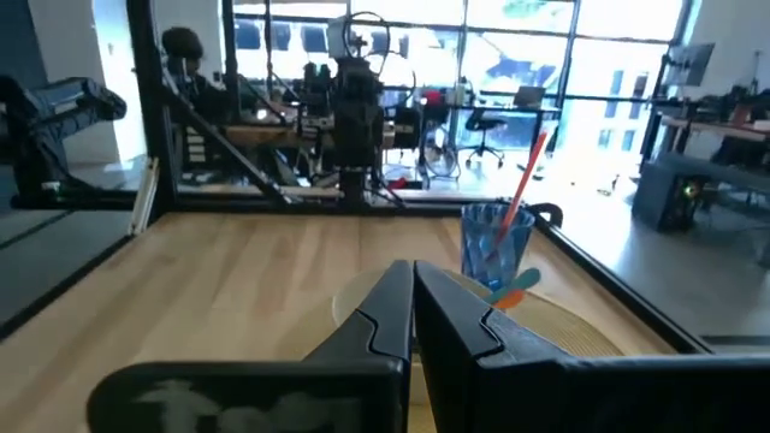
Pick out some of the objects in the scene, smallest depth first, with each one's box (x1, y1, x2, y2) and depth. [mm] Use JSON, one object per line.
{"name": "teal spoon", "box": [485, 268, 541, 306], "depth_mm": 391}
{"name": "orange spoon", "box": [493, 290, 526, 309], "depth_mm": 392}
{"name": "red straw", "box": [487, 127, 551, 260], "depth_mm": 426}
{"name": "blue plastic cup", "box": [461, 203, 534, 291], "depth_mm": 463}
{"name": "woven round placemat", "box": [276, 269, 623, 433], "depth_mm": 480}
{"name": "black computer tower", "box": [632, 161, 698, 231], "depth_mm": 2948}
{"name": "computer monitor", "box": [664, 43, 715, 87], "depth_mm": 3379}
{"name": "computer monitor", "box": [514, 85, 545, 108], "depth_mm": 4170}
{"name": "black office chair", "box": [462, 108, 507, 167], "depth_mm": 4229}

